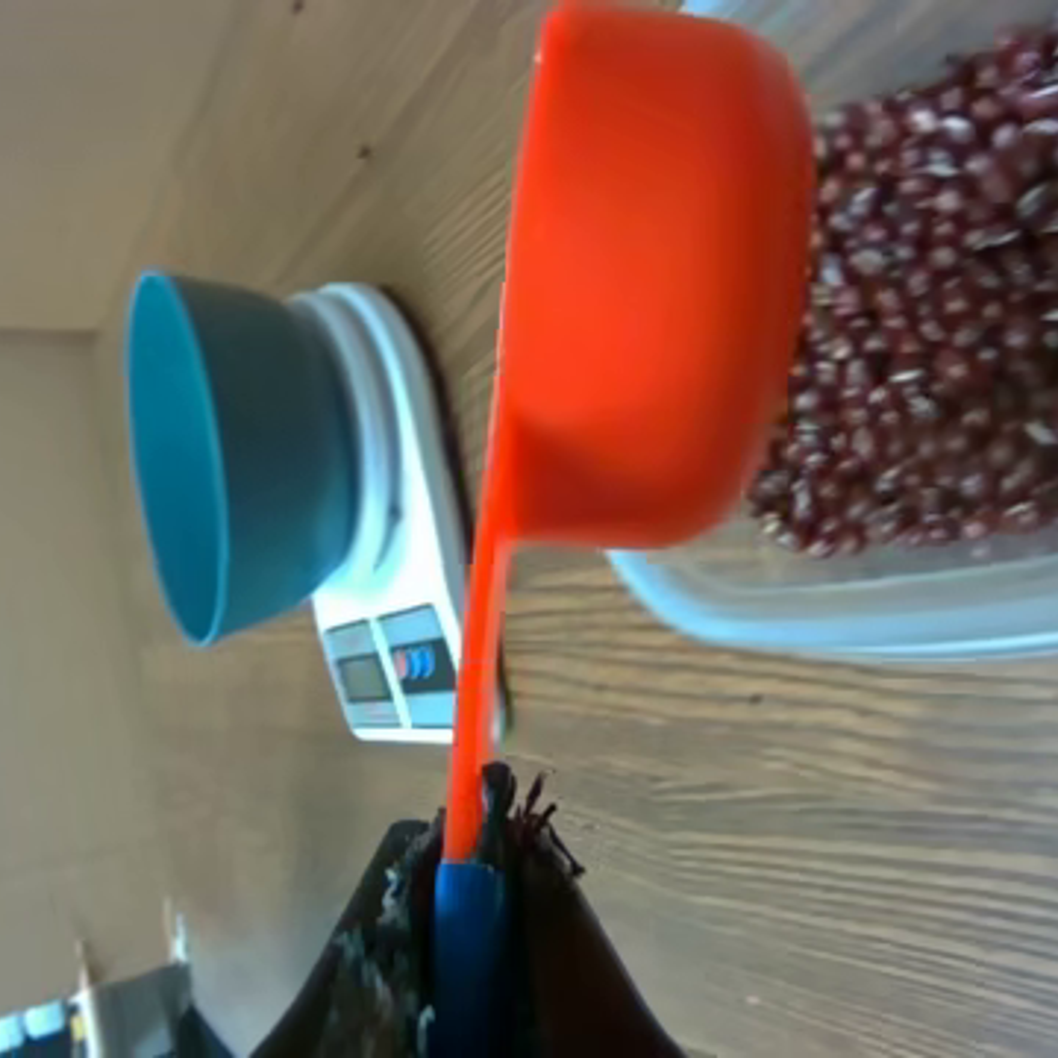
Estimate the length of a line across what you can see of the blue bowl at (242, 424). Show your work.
True size: about 13.8 cm
Edges: (214, 286), (274, 615)
Size in pixels = sqrt((274 - 214)^2 + (615 - 286)^2) = 334 px
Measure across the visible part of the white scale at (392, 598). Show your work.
True size: about 21.2 cm
Edges: (371, 290), (402, 741)
Size in pixels = sqrt((402 - 371)^2 + (741 - 290)^2) = 452 px
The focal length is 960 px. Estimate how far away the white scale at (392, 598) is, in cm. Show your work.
Depth = focal length * true size / size in pixels = 960 * 21.2 / 452 = 45.0 cm
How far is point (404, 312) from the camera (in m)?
0.440
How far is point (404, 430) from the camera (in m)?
0.402
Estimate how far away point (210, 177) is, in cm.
67.5
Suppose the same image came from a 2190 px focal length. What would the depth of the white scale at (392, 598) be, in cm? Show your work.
Depth = focal length * true size / size in pixels = 2190 * 21.2 / 452 = 102.7 cm
